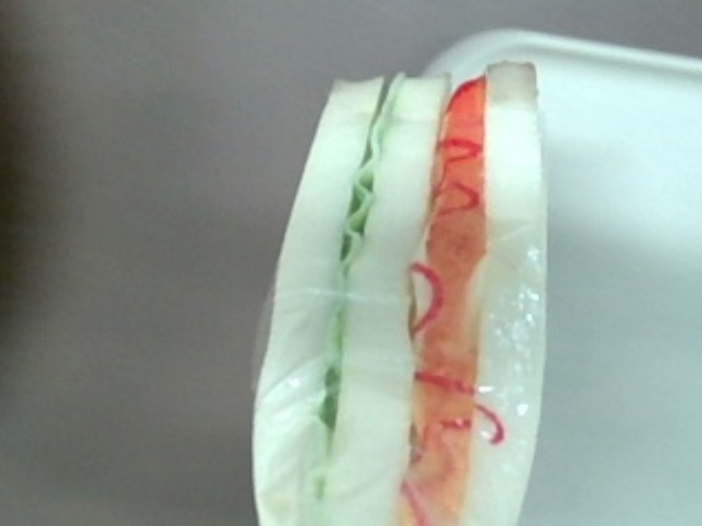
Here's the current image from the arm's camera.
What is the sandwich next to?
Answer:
A white tray
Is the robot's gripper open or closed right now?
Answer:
I can't tell, because the gripper's fingers can't be made out in this photo.
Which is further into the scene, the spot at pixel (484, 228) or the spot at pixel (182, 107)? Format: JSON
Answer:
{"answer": "spot at pixel (182, 107)"}
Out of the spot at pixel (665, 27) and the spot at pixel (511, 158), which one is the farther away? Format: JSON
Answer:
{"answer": "spot at pixel (665, 27)"}
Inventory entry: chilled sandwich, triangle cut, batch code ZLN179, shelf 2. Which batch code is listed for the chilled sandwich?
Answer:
The batch code listed is ZLN179.
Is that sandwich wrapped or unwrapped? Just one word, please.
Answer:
Wrapped
